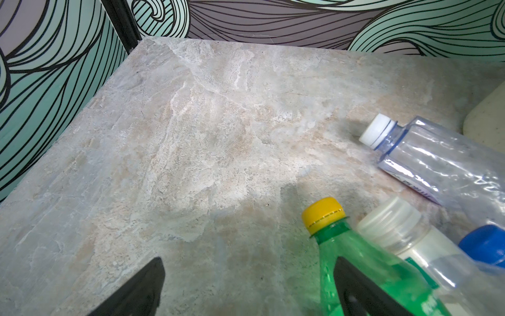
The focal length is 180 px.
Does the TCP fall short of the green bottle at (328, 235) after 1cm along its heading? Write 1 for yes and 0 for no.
1
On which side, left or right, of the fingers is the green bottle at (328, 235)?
Looks like right.
